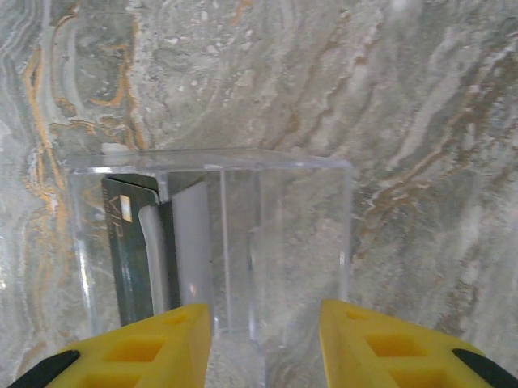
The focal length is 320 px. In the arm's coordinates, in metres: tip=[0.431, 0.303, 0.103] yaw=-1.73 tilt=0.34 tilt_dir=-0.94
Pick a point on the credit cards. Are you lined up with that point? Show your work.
Credit cards: at (130, 251)
Where the gripper would land: (224, 230)
Gap right in the image ≈ -0.045 m
Gap up in the image ≈ 0.002 m
Image right, in the arm's axes = (cos(yaw), sin(yaw)) = (cos(-1.73), sin(-1.73)) = (-0.159, -0.987)
Image up, in the arm's axes = (-sin(yaw), cos(yaw)) = (0.987, -0.159)
Move = gap right · image right + gap up · image up = -0.045 · (-0.159, -0.987) + 0.002 · (0.987, -0.159) = (0.009, 0.044) m
Goal = tip + move = (0.431, 0.303) + (0.009, 0.044) = (0.440, 0.347) m
Distance to move = √(0.009² + 0.044²) = 0.045 m
Lined up (within 0.02 m)? 0.045 ≥ 0.02, so no
